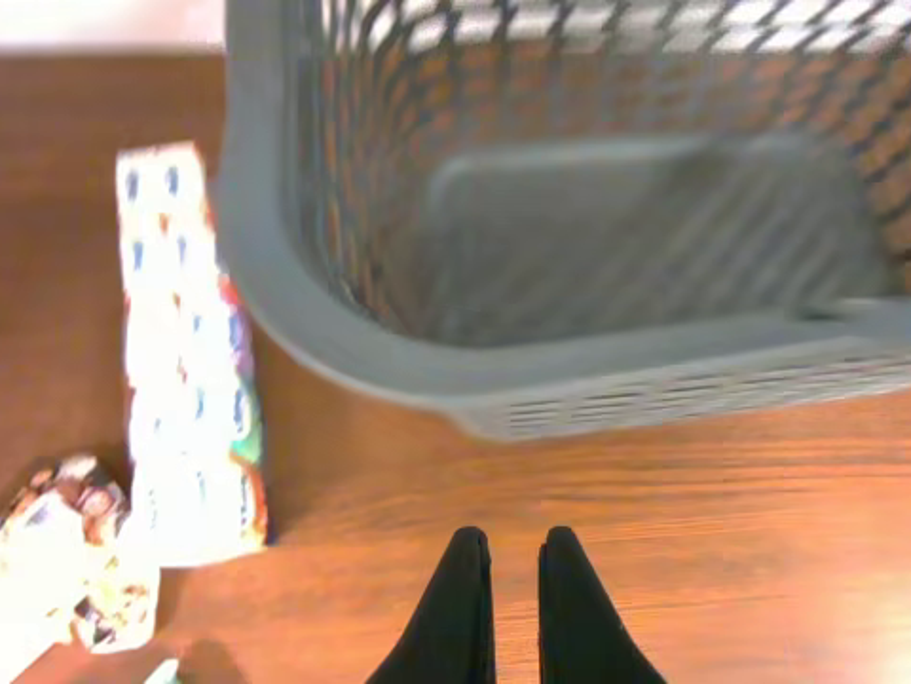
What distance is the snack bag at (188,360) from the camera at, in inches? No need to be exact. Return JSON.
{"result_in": 15}

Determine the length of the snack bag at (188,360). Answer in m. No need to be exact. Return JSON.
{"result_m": 0.27}

